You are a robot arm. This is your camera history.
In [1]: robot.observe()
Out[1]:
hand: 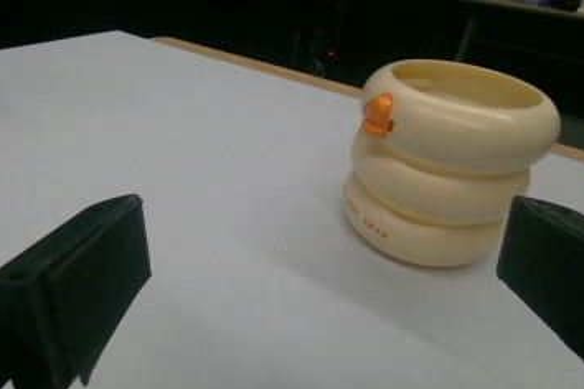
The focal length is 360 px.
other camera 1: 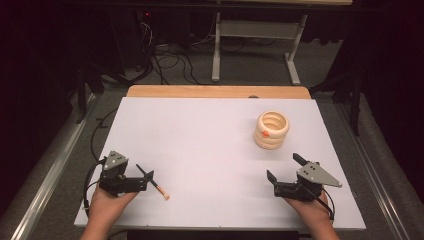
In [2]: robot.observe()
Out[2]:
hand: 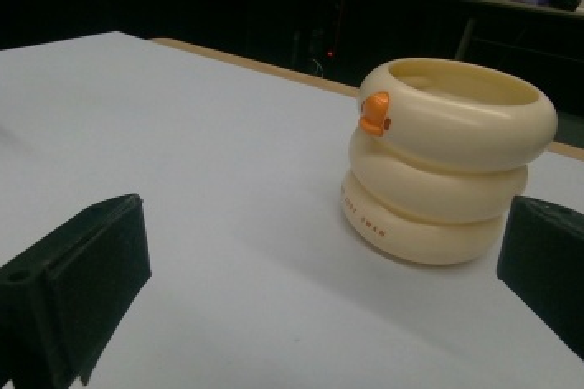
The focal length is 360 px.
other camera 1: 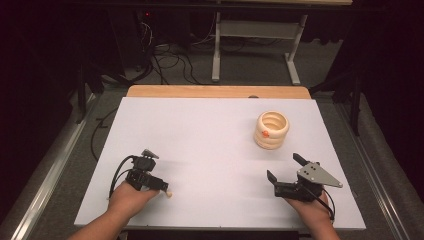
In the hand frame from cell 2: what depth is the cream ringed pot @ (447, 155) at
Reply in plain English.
6.7 inches or so.
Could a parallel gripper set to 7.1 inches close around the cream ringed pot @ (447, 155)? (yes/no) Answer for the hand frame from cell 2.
yes
